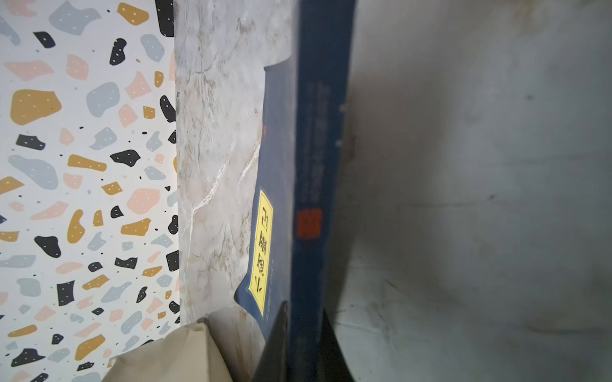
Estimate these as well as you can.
Range to pixel <78, 47>? Answer in mm.
Estimated at 329 millimeters.

Range to pixel <98, 21>? Answer in mm.
Estimated at 331 millimeters.

Range to pixel <239, 21>? Answer in mm.
Estimated at 191 millimeters.

Range to pixel <236, 40>? Answer in mm.
Estimated at 198 millimeters.

Range to pixel <360, 361>? Answer in mm.
Estimated at 119 millimeters.

Range to pixel <284, 333>? Answer in mm.
Estimated at 73 millimeters.

Distance of pixel <531, 215> from the lens? Answer in mm.
Approximately 65 millimeters.

